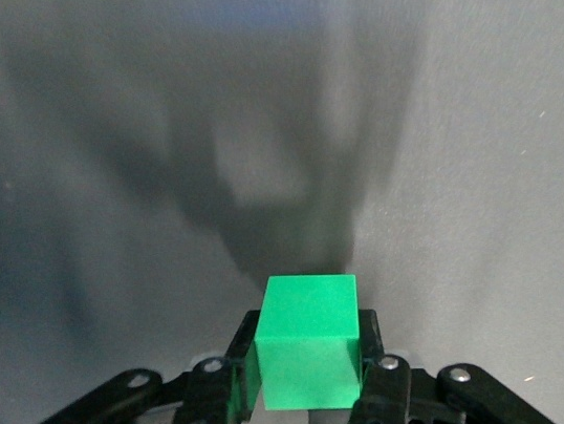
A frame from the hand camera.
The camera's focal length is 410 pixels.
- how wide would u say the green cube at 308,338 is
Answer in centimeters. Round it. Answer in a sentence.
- To fit around the green cube at 308,338, the fingers should spread 3cm.
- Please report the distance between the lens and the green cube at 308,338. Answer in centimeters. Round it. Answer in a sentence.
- The z-distance from the camera to the green cube at 308,338 is 13cm.
